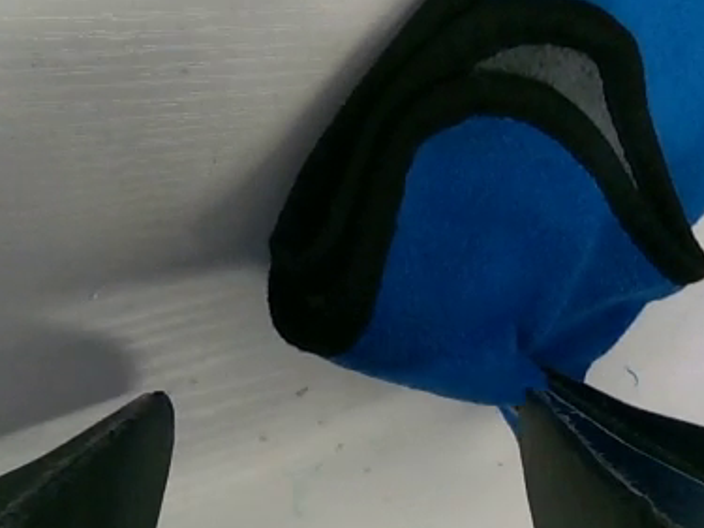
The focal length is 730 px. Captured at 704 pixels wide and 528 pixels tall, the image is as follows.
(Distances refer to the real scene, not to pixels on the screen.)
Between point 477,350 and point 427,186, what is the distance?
0.054 m

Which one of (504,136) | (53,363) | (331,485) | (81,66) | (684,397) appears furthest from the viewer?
(684,397)

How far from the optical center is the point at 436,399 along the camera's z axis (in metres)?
0.226

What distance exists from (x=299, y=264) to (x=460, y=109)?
0.046 meters

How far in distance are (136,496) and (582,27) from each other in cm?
13.2

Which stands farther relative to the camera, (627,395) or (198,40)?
(627,395)

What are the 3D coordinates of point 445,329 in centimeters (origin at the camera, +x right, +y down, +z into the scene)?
(2.4, 1.7, 18.3)

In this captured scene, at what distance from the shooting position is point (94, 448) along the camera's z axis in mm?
111

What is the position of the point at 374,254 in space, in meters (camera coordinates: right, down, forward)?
(0.005, -0.002, 0.153)

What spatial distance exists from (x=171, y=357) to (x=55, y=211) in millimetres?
44

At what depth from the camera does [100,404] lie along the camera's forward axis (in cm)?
15.3

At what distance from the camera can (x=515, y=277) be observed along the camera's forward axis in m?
0.190

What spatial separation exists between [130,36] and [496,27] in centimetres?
7.3

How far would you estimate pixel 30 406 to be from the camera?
0.144 metres

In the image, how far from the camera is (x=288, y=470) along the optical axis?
0.201 metres

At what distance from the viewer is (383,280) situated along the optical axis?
0.535 feet

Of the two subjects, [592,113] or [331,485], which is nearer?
[592,113]

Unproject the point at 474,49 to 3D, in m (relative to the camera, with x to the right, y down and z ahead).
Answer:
(0.025, -0.044, 0.149)

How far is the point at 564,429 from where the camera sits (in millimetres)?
115

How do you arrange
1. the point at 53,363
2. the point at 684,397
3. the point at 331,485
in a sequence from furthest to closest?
the point at 684,397 → the point at 331,485 → the point at 53,363

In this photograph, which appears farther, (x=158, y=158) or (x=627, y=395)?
(x=627, y=395)

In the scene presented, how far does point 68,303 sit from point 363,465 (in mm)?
114

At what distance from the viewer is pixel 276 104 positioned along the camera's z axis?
13.9 centimetres
